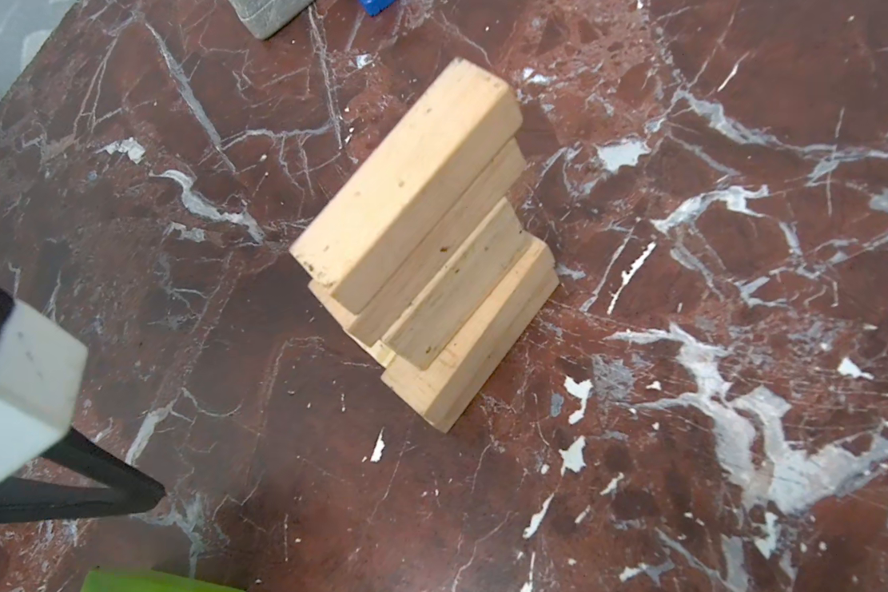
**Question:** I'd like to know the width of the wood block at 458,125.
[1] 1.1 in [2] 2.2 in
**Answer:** 1

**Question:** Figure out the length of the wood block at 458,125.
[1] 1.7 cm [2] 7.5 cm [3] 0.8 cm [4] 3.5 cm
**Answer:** 2

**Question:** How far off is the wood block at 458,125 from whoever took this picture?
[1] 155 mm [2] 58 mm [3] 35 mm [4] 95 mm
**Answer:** 1

